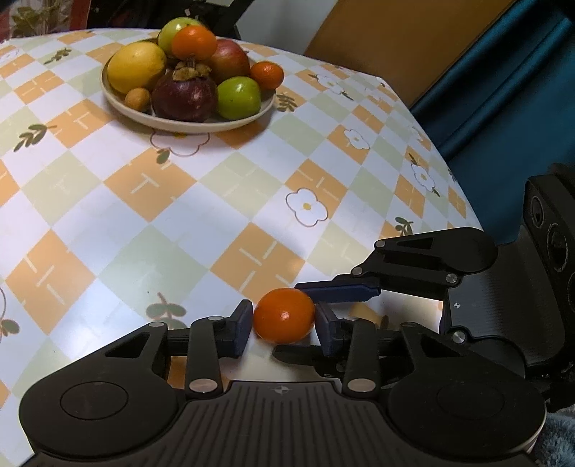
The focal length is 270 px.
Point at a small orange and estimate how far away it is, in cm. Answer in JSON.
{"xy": [284, 320], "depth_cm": 15.0}
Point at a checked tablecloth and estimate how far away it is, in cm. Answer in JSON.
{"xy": [144, 216], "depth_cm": 17.4}
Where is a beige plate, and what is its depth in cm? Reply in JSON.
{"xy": [187, 126], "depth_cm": 19.3}
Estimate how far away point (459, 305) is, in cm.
12.1
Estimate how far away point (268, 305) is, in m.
0.156
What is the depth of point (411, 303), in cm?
25.3
